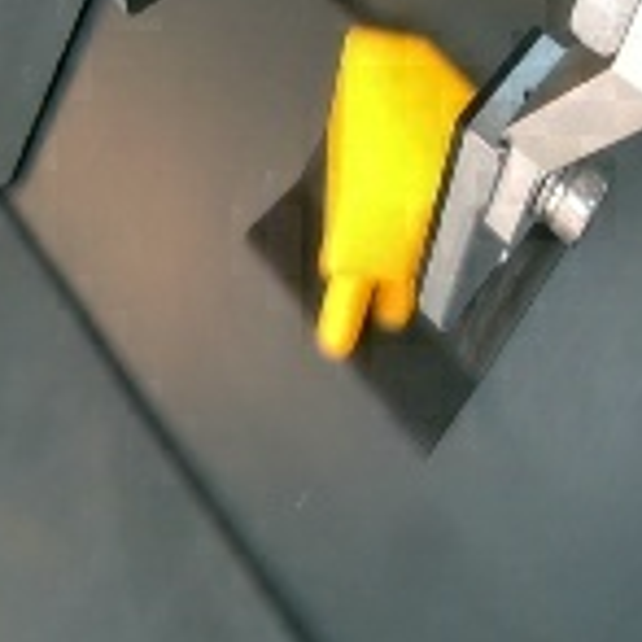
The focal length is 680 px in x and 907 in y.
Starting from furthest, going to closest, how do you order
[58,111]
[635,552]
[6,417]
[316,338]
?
[58,111], [6,417], [316,338], [635,552]

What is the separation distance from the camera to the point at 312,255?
345mm

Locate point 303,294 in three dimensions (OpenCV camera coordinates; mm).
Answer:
(-9, -10, 335)

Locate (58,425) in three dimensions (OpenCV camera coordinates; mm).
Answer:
(-159, 48, 405)

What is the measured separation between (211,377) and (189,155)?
100mm

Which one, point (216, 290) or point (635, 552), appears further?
point (216, 290)

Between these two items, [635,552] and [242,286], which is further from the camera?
[242,286]

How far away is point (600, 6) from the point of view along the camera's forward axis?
96mm

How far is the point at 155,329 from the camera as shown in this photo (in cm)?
41.5

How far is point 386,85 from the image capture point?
25.7 cm

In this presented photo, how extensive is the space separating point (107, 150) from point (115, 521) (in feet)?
0.561

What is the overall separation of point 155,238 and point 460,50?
0.196 meters

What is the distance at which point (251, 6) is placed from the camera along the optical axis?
0.371 m

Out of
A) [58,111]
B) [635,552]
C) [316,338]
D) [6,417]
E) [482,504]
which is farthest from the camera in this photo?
[58,111]

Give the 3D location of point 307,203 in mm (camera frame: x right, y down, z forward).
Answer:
(-7, -47, 357)

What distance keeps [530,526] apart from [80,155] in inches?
12.18

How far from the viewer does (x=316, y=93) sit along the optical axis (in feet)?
1.183

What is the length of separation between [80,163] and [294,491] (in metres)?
0.208

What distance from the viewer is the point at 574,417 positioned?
327 mm

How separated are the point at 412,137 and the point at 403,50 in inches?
1.37

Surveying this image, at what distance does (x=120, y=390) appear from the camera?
0.417m

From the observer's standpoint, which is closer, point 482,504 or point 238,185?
point 482,504

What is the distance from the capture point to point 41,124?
0.438 m
